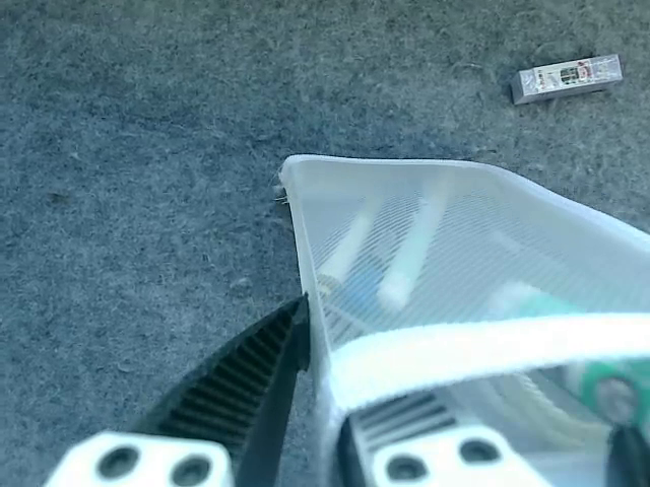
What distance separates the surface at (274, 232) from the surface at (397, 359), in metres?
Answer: 0.188 metres
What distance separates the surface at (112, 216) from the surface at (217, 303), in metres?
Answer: 0.084 metres
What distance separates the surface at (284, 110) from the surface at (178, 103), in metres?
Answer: 0.066 metres
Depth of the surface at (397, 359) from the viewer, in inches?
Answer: 4.0 inches
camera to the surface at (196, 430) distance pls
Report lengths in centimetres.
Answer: 8.4 centimetres
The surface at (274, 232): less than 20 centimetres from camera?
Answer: no
